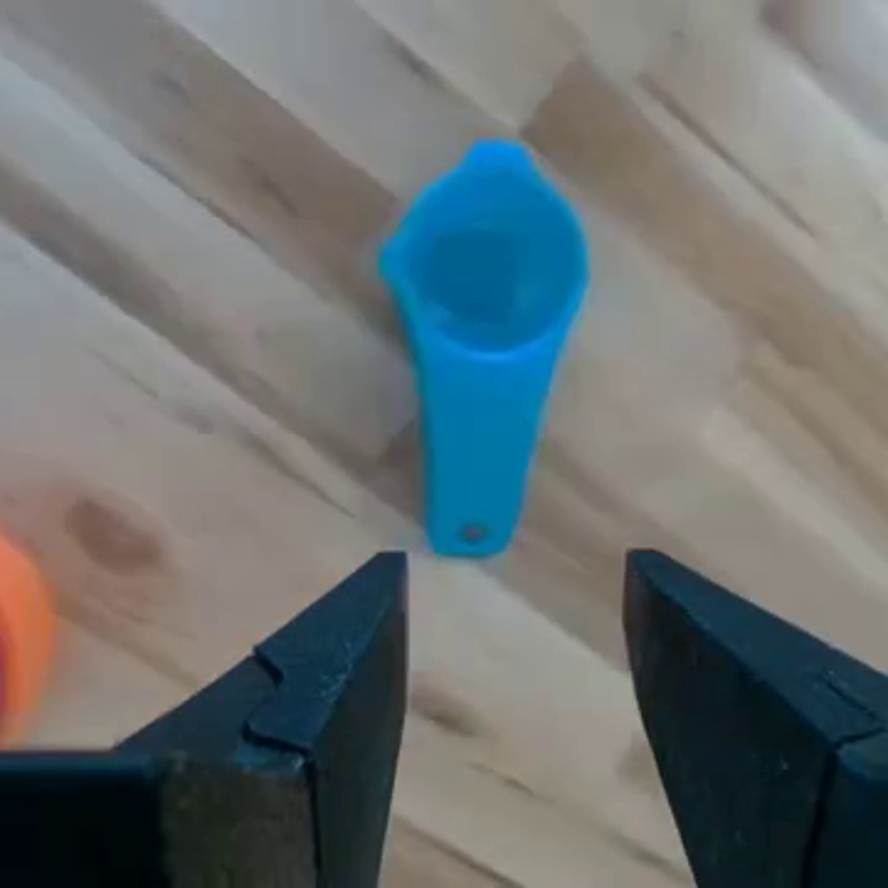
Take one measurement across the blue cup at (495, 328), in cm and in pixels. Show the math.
Physical span: about 11.4 cm
Endpoints: (465, 153), (525, 496)
Apparent span = sqrt((525 - 465)^2 + (496 - 153)^2) = 348 px
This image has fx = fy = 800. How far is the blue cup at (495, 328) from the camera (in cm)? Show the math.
Depth = focal length * physical span / apparent span = 800 * 11.4 / 348 = 26.2 cm
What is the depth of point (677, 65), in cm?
29.3
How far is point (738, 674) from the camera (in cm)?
7.3
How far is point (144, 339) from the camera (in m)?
0.269
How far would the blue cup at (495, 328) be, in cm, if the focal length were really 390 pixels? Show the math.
Depth = focal length * physical span / apparent span = 390 * 11.4 / 348 = 12.8 cm
